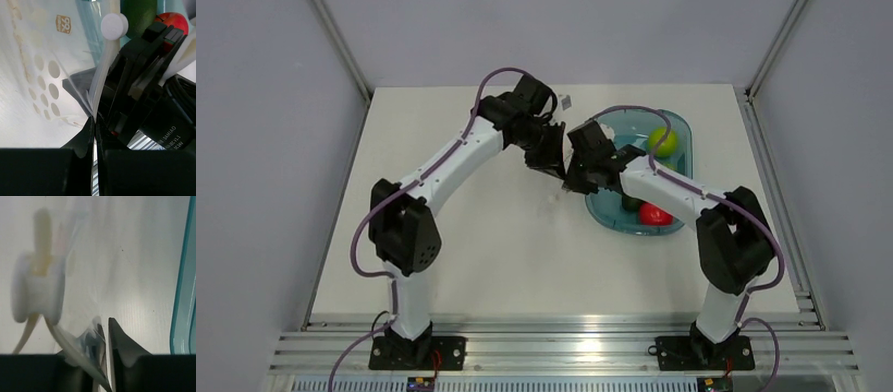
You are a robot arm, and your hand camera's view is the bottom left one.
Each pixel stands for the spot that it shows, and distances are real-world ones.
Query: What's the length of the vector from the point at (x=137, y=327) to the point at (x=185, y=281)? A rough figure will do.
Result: 8 centimetres.
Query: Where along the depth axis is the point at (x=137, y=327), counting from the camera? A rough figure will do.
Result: 25 centimetres.
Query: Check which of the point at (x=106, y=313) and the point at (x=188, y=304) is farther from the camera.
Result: The point at (x=106, y=313).
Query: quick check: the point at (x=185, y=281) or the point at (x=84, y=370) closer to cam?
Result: The point at (x=84, y=370).
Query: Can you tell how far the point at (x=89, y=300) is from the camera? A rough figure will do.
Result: 26 centimetres.
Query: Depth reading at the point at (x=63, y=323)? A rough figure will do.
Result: 29 centimetres.
